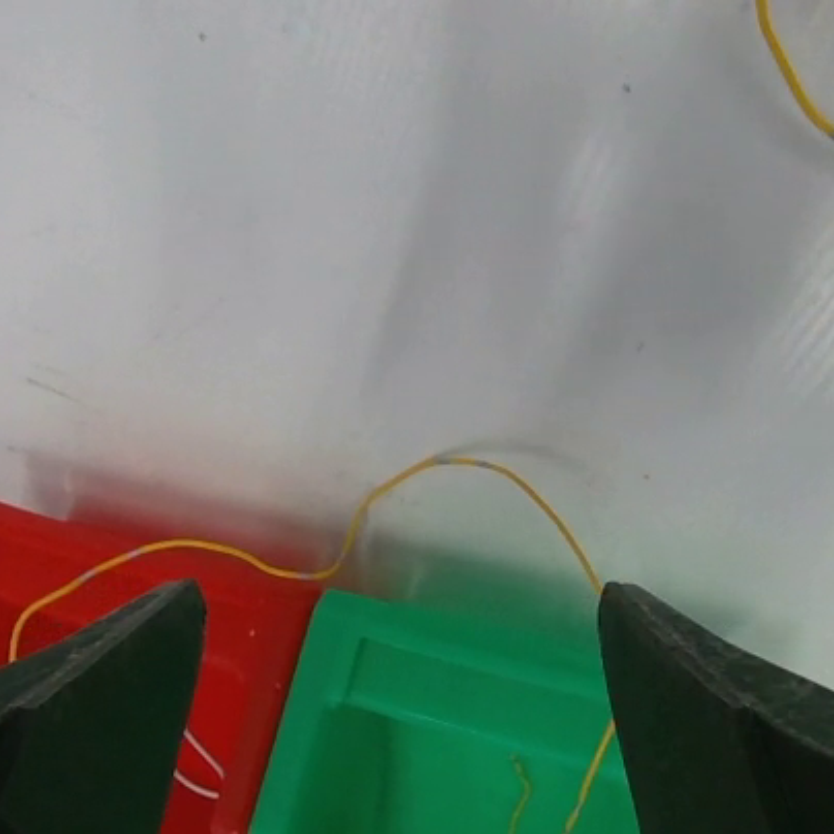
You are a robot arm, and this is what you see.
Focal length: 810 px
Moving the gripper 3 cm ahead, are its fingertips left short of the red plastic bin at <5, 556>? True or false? True
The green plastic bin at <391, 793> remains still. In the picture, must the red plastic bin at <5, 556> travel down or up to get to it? down
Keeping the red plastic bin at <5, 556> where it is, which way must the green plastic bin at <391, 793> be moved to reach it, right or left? left
